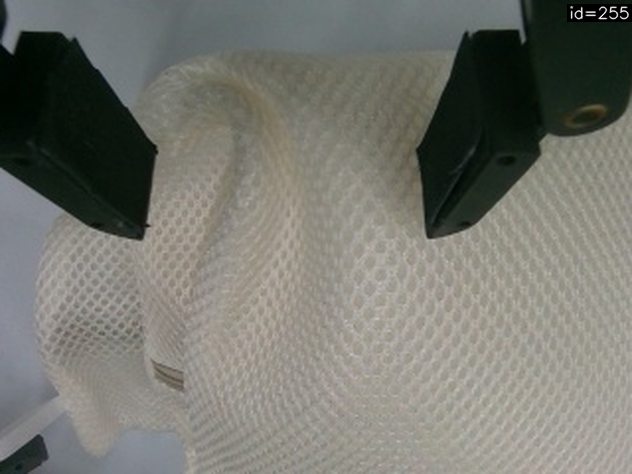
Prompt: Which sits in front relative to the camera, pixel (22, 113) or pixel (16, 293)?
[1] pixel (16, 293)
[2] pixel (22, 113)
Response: [2]

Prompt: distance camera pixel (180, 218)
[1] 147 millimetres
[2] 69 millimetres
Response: [1]

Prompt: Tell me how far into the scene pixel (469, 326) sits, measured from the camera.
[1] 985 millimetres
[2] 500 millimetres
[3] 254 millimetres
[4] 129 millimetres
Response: [4]

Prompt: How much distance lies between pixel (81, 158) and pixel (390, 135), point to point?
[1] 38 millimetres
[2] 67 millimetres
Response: [2]

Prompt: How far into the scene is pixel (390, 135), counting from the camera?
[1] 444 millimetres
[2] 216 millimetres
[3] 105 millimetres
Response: [3]

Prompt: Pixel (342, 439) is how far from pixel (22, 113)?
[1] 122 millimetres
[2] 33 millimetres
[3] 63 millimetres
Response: [1]

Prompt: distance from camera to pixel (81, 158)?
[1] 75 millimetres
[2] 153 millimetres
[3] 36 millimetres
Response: [1]

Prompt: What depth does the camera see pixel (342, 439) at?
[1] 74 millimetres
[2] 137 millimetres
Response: [2]

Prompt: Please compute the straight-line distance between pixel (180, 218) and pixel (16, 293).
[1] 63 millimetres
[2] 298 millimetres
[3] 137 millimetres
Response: [3]

